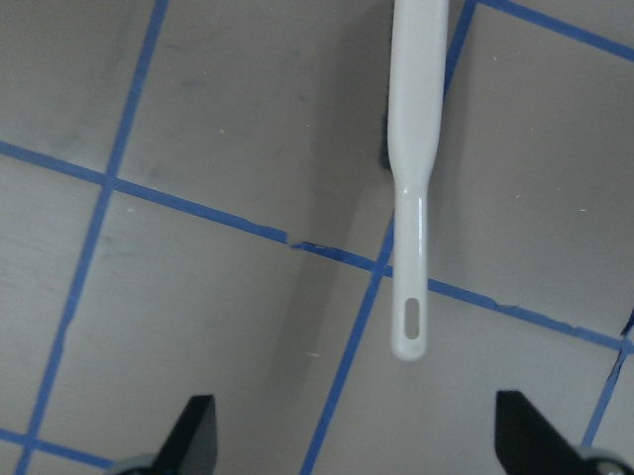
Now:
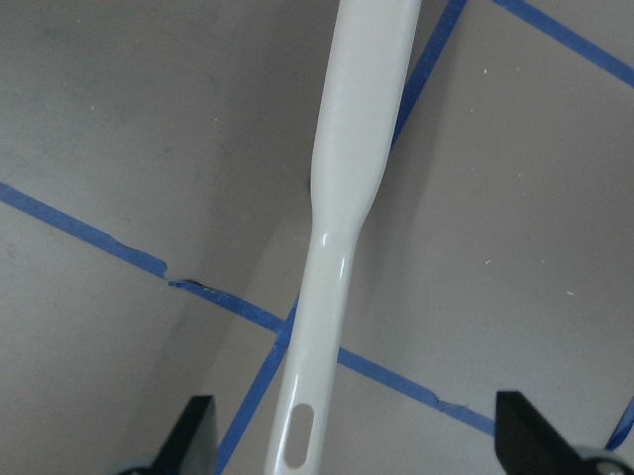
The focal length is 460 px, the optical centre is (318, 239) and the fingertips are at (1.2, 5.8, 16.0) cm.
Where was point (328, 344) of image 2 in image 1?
[421, 261]
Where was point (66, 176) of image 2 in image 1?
[210, 182]
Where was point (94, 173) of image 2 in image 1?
[229, 177]
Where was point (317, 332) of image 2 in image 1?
[412, 254]
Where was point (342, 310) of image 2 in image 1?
[425, 237]
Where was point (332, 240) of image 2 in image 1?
[411, 191]
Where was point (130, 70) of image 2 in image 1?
[244, 101]
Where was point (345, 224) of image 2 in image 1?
[418, 177]
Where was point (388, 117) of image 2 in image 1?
[437, 97]
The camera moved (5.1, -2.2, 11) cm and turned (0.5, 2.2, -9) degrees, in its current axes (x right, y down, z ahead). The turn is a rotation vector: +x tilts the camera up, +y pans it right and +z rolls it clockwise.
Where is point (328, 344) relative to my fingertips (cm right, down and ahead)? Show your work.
Same point in image 1: (421, 261)
Lens distortion: small
With the camera's turn undone = (421, 261) rotated by (-0.5, -2.2, 9) degrees = (398, 279)
Parallax in x = 398 - 328 = 70 px
Pixels from centre = 398 - 318 = 80 px
Depth = (focal length * move right - pixels from centre * move ahead) / parallax = (460 * 5.1 - 80 * 11) / 70 = (2346 - 880) / 70 = 1466 / 70 = 20.9 cm
Right of the camera = (x - centre x) * depth / focal length = (328 - 318) * 20.9 / 460 = 0.5 cm
Down from the camera = (y - centre y) * depth / focal length = (344 - 239) * 20.9 / 460 = 4.8 cm
Offset = (right, down, depth) - fingertips = (0.5, 4.8, 20.9) - (1.2, 5.8, 16.0) = (-0.7, -1.0, 4.9) cm
Between the fingers? no
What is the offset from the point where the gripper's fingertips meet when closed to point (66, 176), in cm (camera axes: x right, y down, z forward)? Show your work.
Same point in image 1: (210, 182)
Lens distortion: small
With the camera's turn undone = (210, 182) rotated by (-0.5, -2.2, 9) degrees = (201, 168)
Parallax in x = 201 - 66 = 135 px
Pixels from centre = 201 - 318 = -117 px
Depth = (focal length * move right - pixels from centre * move ahead) / parallax = (460 * 5.1 - (-117) * 11) / 135 = (2346 - (-1287)) / 135 = 3633 / 135 = 26.9 cm
Right of the camera = (x - centre x) * depth / focal length = (66 - 318) * 26.9 / 460 = -14.7 cm
Down from the camera = (y - centre y) * depth / focal length = (176 - 239) * 26.9 / 460 = -3.7 cm
Offset = (right, down, depth) - fingertips = (-14.7, -3.7, 26.9) - (1.2, 5.8, 16.0) = (-15.9, -9.5, 10.9) cm
Between the fingers? no
